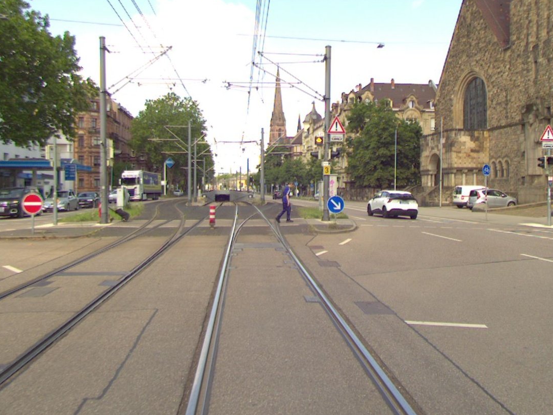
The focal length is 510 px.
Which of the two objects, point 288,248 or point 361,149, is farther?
point 361,149

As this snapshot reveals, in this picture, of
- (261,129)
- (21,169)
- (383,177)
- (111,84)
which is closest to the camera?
(111,84)

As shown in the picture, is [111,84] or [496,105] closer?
[111,84]

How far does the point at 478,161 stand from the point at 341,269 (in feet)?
133

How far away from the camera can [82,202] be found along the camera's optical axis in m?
43.7

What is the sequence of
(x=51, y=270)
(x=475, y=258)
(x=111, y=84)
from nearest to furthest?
(x=51, y=270), (x=475, y=258), (x=111, y=84)

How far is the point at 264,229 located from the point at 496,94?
115 feet

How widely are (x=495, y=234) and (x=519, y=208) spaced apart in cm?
2022

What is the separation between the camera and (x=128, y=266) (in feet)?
31.7

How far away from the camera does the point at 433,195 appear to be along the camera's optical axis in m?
45.2

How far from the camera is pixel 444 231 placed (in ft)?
59.7

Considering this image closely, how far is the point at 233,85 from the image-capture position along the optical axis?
73.8 ft

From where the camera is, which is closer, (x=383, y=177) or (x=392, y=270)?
(x=392, y=270)

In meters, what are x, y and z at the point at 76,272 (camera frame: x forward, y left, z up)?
(8.95, 3.50, -1.09)

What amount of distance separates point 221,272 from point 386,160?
174 ft

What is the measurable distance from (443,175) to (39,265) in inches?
1871

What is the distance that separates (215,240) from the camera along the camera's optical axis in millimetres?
14255

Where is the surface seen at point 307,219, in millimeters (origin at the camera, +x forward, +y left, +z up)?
(22686, -1397, -515)

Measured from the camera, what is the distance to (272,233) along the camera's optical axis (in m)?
16.2

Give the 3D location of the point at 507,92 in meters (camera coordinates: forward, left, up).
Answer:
(42.71, -19.82, 9.46)

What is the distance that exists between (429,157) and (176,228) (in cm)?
3765

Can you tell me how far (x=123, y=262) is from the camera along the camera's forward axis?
1005cm

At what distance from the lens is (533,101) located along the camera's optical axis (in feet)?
126
